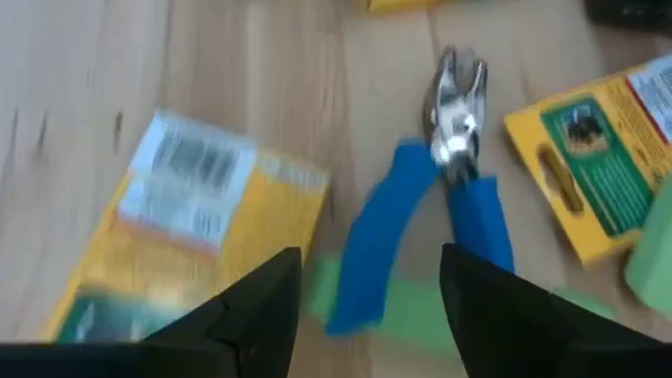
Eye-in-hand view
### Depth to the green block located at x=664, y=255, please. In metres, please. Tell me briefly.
It's 0.163 meters away.

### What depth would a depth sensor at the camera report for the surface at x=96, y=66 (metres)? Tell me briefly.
About 0.162 meters from the camera.

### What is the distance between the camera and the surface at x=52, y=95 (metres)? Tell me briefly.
Estimated at 0.155 meters.

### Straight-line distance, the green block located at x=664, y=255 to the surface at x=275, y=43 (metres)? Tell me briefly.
~0.193 meters

